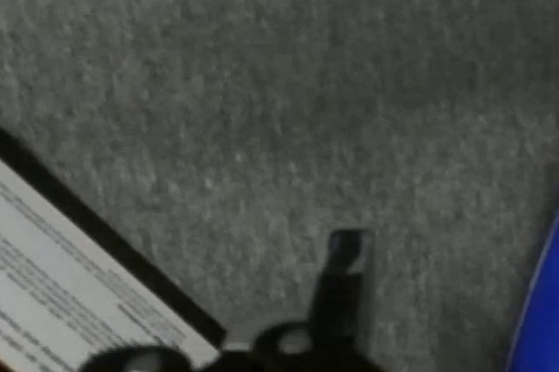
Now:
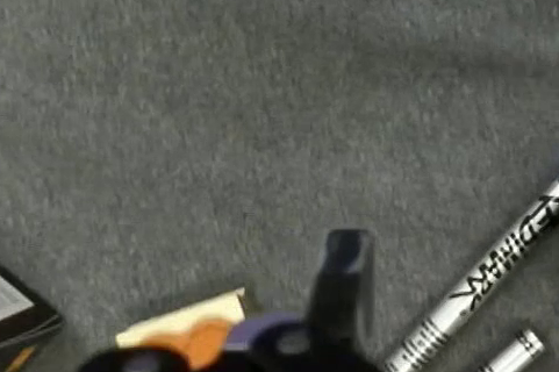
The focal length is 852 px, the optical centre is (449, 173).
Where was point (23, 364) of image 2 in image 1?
out of view
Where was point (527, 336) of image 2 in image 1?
out of view
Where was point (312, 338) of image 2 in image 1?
on the gripper
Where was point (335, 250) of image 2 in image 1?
on the gripper
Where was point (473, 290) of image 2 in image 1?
out of view
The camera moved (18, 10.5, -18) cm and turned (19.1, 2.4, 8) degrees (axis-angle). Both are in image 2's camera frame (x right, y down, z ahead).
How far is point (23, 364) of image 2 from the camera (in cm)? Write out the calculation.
Same point in image 1: out of view, so can't triangulate
Estimated depth ≈ 34.5 cm
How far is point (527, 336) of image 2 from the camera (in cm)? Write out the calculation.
Same point in image 1: out of view, so can't triangulate
Estimated depth ≈ 34.2 cm
